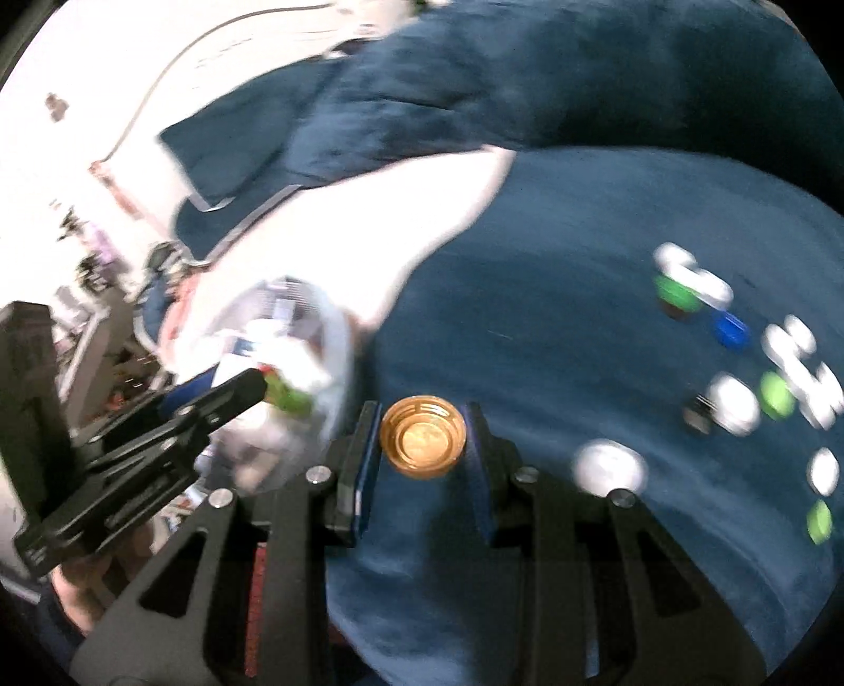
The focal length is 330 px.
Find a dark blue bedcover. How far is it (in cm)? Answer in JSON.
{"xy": [553, 343], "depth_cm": 22.6}
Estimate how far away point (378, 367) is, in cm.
28.4
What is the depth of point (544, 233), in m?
0.294
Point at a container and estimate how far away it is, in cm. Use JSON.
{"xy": [337, 337], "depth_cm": 22.9}
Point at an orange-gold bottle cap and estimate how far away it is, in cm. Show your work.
Location: (422, 438)
Edge pixels: (392, 405), (453, 466)
Size in the image = √((453 − 392)² + (466 − 405)²) = 86 px
Actual size ≈ 3.2 cm
Distance = focal length × actual size ÷ size in the image = 330 × 3.2 ÷ 86 = 12.3 cm
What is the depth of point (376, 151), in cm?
50.8
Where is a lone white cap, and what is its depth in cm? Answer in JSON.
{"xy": [611, 466], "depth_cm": 16.3}
